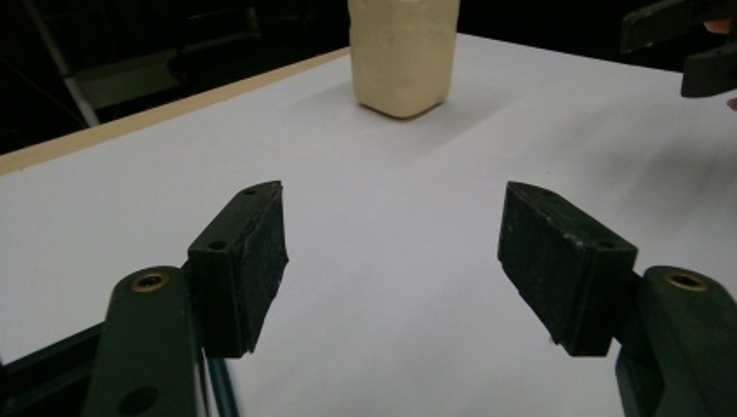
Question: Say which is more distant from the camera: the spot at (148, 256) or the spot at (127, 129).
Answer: The spot at (127, 129).

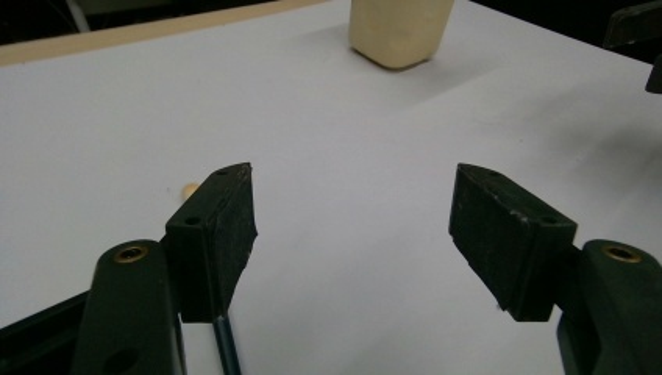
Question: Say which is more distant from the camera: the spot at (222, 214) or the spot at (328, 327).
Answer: The spot at (328, 327).

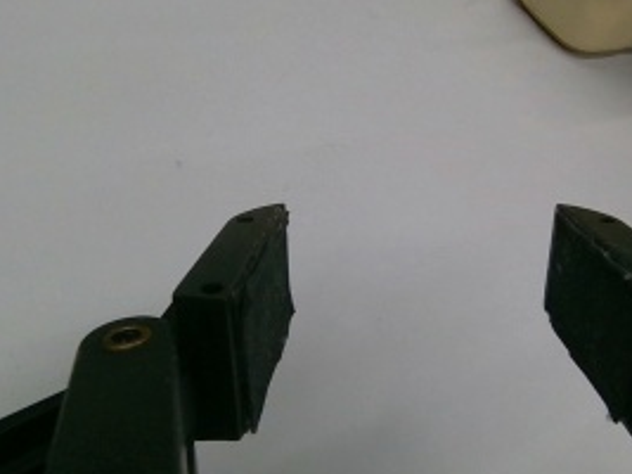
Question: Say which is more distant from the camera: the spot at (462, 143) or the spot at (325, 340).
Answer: The spot at (462, 143).

